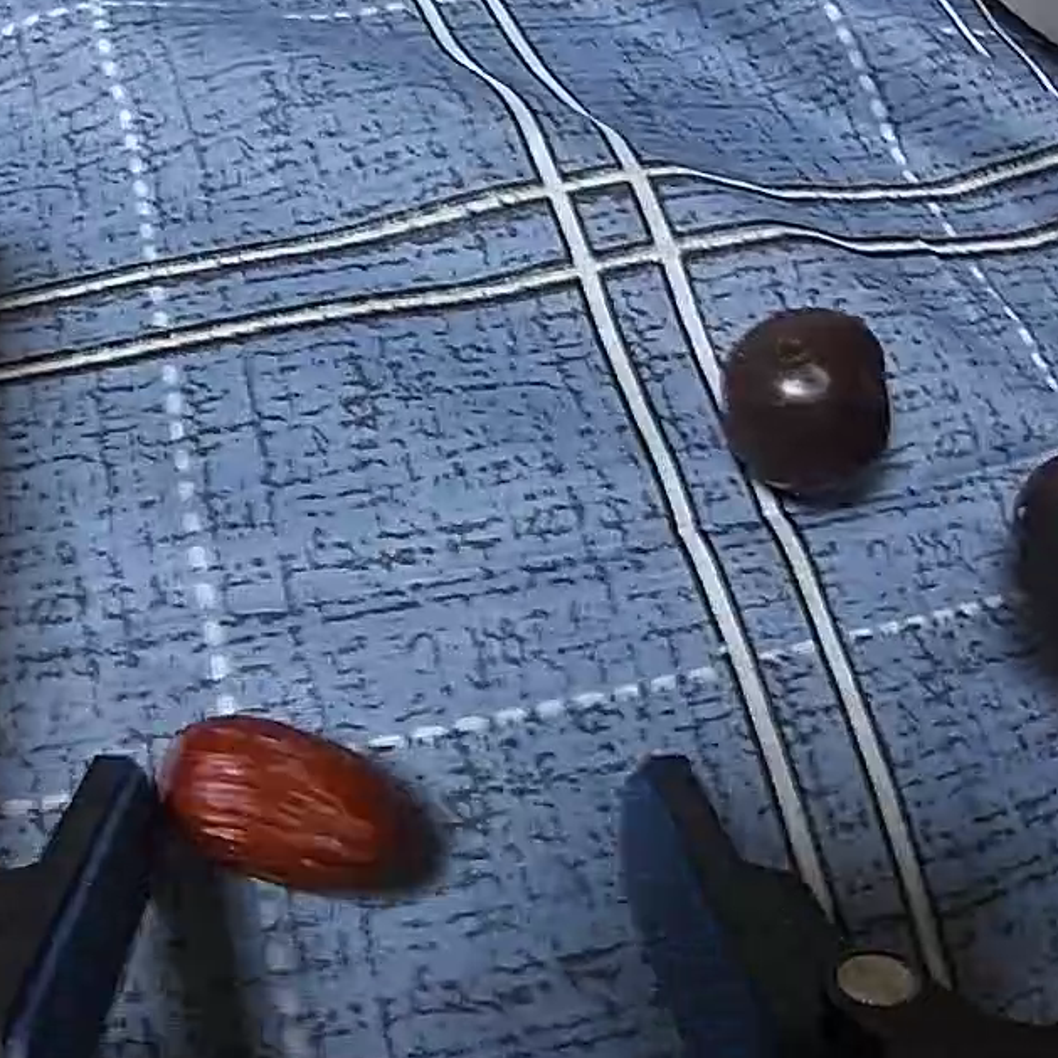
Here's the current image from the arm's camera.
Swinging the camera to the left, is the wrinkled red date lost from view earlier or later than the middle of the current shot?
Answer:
later
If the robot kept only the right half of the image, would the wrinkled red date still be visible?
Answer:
no
